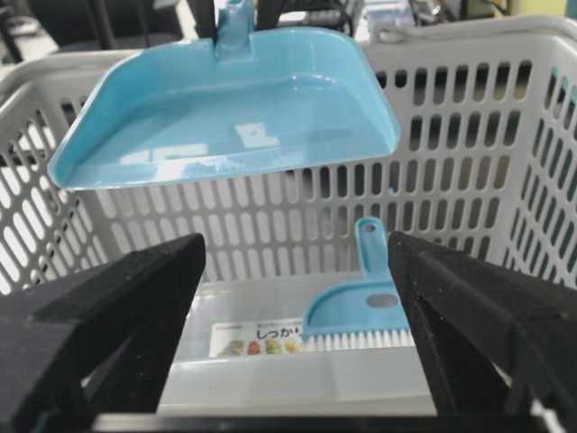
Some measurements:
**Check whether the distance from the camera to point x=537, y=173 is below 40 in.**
yes

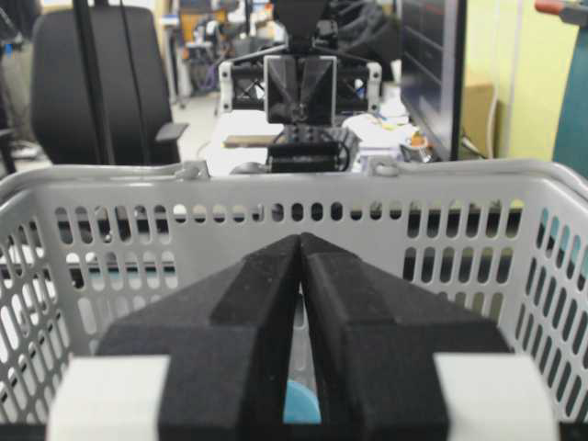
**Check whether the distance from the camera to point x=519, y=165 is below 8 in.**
no

